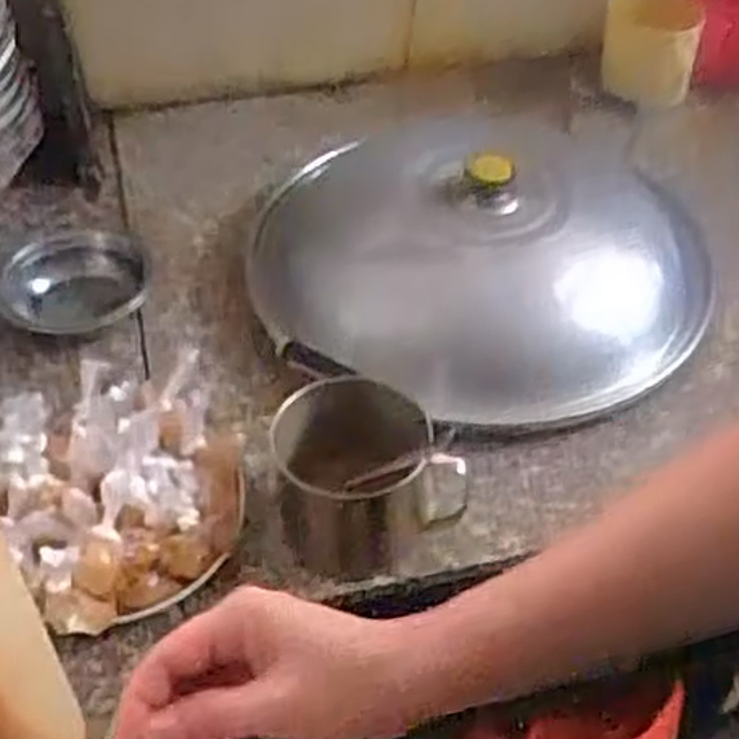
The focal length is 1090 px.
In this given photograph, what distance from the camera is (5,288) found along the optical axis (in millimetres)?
918

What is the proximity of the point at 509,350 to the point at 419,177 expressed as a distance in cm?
17.2

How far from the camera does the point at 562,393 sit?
858mm

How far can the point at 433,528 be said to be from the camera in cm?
75.9

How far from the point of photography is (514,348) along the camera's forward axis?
0.852 metres

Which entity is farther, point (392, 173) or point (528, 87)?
point (528, 87)

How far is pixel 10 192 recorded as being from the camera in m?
0.991

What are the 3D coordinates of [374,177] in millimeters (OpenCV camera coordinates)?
(5, -160, 915)

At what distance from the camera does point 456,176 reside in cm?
90.8

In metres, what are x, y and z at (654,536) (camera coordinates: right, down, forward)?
(0.119, 0.070, 0.451)

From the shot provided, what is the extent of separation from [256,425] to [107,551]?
7.64 inches

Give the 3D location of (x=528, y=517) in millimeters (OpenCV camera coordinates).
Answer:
(116, 107, 783)

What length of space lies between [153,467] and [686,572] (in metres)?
0.408

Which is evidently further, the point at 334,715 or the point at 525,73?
the point at 525,73

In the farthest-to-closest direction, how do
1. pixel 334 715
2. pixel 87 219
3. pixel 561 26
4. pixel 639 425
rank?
pixel 561 26, pixel 87 219, pixel 639 425, pixel 334 715

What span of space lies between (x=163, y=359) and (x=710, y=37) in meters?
0.655

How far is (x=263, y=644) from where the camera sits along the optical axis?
0.435m

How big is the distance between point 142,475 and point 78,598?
0.320 feet

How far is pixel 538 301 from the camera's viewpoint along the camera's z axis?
0.858 m

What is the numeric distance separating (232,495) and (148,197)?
1.235ft

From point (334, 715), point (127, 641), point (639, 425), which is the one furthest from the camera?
point (639, 425)

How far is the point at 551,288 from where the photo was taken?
0.860 metres
